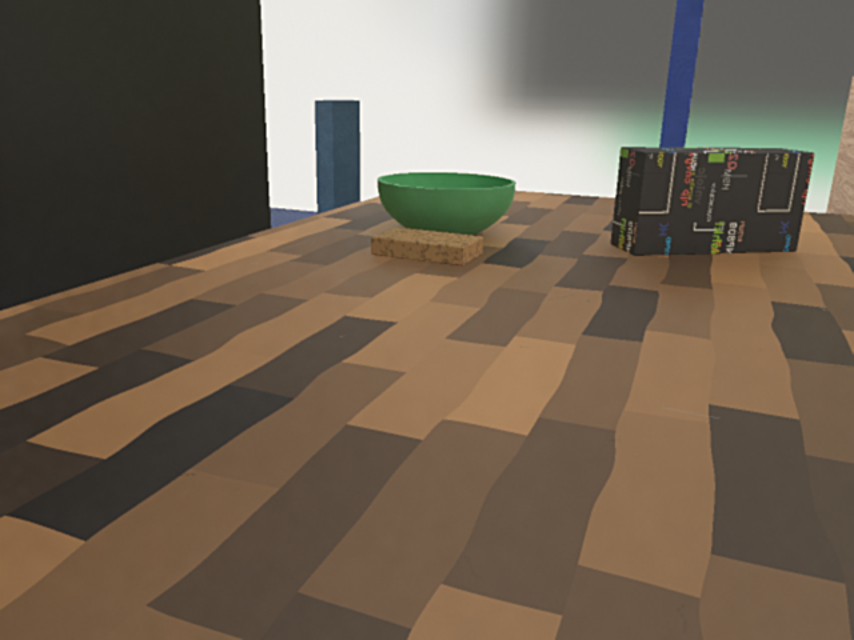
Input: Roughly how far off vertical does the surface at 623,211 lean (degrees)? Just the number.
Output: 0
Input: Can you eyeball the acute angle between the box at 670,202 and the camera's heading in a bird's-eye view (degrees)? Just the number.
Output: 78
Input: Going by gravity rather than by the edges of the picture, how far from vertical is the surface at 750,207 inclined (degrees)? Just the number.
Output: 0
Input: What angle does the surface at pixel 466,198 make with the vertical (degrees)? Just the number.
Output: 6
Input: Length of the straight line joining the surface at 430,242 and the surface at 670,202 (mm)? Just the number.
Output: 161
